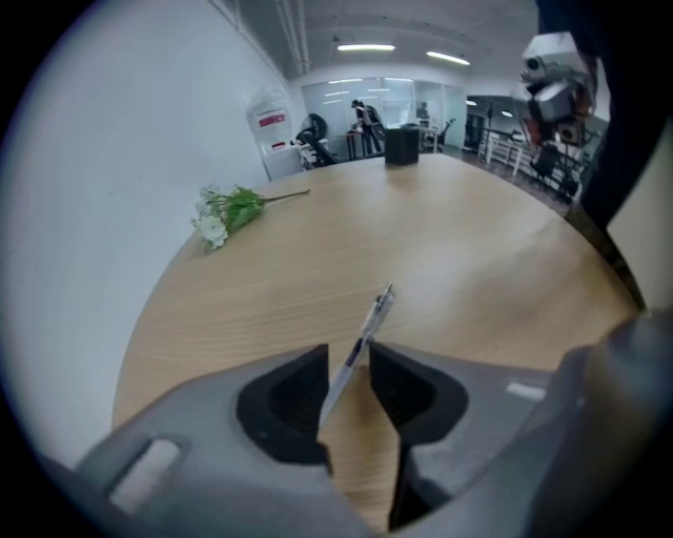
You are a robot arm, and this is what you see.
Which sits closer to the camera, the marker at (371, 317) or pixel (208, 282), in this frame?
The marker at (371, 317) is the nearer one.
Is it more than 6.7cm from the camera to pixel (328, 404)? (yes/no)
yes
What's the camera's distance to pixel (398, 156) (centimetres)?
About 44.1cm from the camera.
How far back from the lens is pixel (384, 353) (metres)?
It's 0.081m away.
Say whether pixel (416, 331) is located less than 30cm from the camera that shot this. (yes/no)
yes
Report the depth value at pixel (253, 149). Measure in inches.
35.3in or so.
